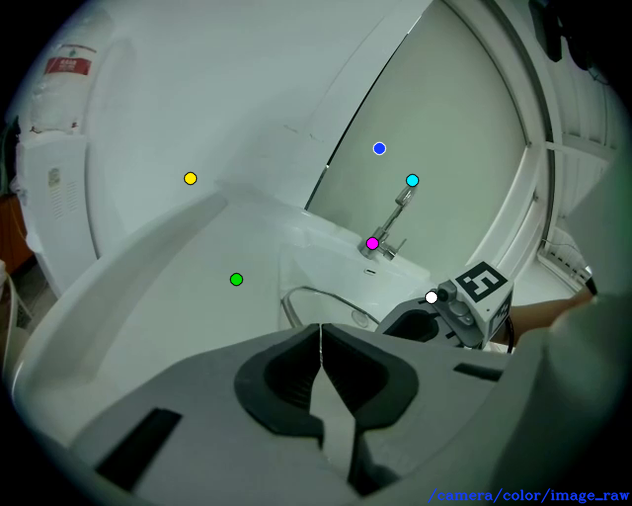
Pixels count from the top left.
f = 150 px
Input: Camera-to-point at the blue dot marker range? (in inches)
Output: ~20.2 inches
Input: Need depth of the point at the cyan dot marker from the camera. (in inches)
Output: ~23.6 inches
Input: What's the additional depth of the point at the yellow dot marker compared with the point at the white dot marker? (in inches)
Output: ~5.8 inches
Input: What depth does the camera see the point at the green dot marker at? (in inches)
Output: ~7.6 inches
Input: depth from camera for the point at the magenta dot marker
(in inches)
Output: ~19.2 inches
